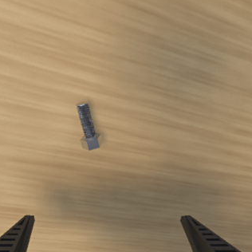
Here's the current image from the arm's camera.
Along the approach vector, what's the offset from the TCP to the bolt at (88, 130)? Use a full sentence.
Moving straight along its axis, the tool tip reaches the level of the bolt at (88, 130) after 3.9 centimetres.
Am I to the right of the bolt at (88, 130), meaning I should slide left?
yep
